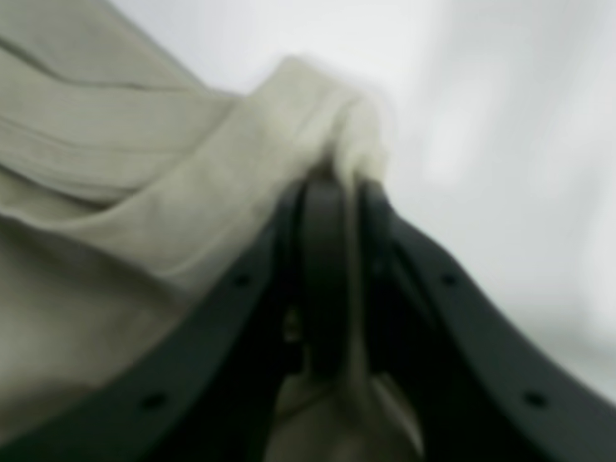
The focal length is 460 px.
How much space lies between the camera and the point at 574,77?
0.13m

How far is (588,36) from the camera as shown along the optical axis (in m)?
0.13

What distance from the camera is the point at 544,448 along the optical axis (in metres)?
0.05

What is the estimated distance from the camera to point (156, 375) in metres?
0.07

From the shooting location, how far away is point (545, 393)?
5.7cm

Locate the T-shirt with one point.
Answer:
(64,136)

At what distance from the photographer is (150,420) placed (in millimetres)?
57

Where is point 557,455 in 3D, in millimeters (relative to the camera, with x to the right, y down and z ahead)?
(28, 25, 48)

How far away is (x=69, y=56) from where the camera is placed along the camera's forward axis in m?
0.13

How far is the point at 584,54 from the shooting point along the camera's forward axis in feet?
0.44
